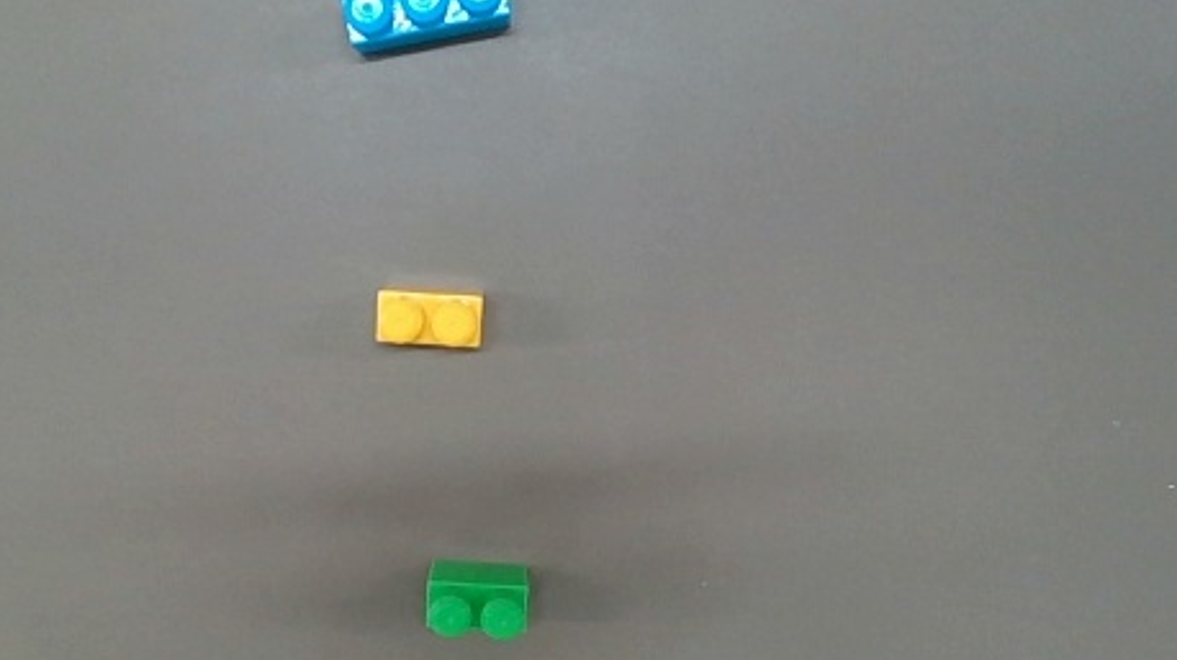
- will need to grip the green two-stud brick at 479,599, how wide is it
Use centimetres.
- approximately 4.3 cm
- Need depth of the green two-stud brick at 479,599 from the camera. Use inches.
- approximately 24.3 in
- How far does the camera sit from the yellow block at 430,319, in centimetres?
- approximately 59.5 cm
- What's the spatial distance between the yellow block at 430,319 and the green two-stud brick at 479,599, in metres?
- approximately 0.177 m
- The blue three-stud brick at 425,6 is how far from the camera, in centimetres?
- approximately 56.6 cm
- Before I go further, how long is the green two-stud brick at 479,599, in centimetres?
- approximately 6.6 cm
